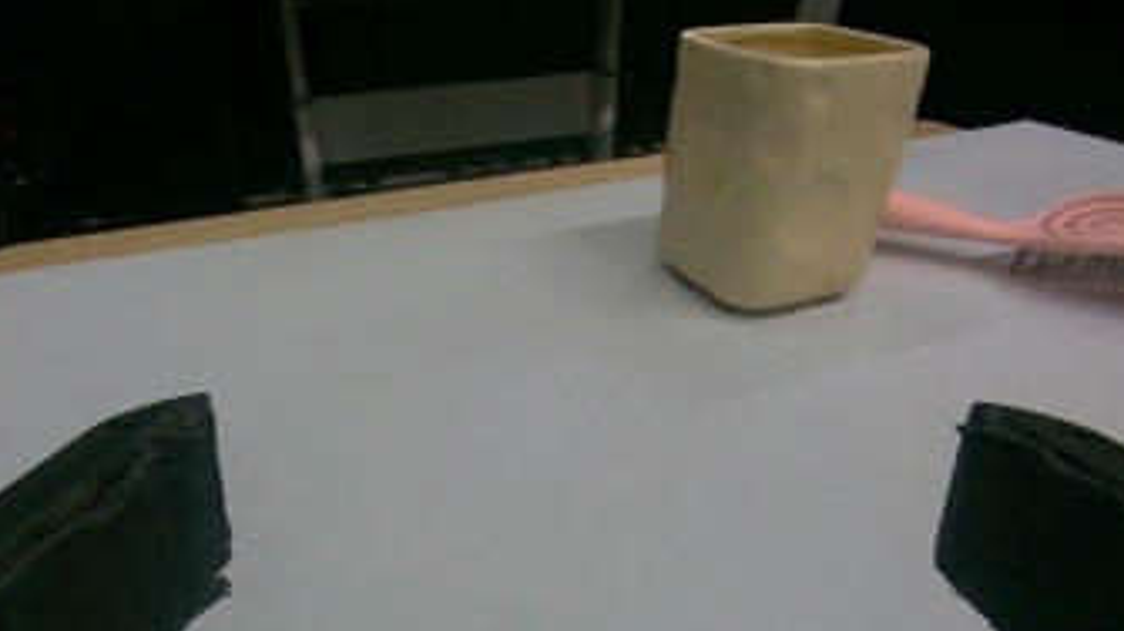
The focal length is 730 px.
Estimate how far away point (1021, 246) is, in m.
0.37
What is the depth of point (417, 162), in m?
1.78
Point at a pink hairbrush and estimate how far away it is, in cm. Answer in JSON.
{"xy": [1118, 243], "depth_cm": 34.4}
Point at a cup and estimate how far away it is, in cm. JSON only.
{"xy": [796, 92], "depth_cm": 27.6}
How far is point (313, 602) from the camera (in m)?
0.20
